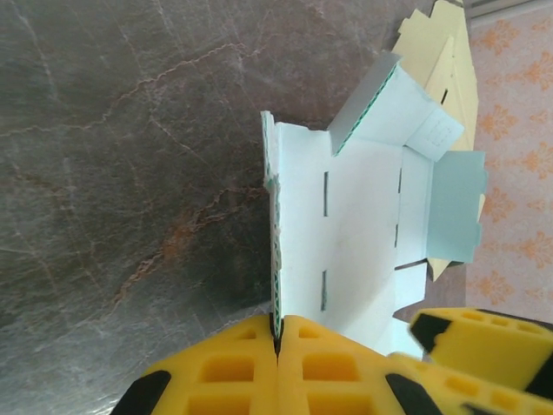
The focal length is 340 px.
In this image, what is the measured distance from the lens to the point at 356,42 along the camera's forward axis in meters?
0.24

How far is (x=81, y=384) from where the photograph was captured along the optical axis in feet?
0.34

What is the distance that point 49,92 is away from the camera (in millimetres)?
94

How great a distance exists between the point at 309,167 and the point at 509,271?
0.58 m

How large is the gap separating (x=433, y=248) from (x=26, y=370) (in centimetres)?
28.4

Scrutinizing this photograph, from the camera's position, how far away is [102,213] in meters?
0.11

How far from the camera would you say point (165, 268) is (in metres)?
0.12

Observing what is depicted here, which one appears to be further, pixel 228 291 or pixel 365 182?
pixel 365 182

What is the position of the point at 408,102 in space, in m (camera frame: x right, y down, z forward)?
(0.069, -0.055, 0.179)

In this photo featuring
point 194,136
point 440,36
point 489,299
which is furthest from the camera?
point 489,299

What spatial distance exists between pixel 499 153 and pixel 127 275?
644mm

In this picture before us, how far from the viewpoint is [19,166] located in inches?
3.52

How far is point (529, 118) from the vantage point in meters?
0.56

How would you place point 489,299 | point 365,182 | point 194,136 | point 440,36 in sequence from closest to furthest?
point 194,136, point 365,182, point 440,36, point 489,299

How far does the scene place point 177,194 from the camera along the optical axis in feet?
0.42

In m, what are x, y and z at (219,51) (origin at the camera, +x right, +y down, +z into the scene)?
(-0.024, -0.065, 0.142)

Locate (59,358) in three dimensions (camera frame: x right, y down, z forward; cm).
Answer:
(-6.3, 4.4, 9.8)

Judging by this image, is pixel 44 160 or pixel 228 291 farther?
pixel 228 291

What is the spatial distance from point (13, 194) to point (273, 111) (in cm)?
11.5

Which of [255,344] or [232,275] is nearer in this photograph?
[255,344]

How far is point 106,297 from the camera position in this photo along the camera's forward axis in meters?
0.11

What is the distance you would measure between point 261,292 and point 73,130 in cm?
10.7

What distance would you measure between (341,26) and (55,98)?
186 millimetres
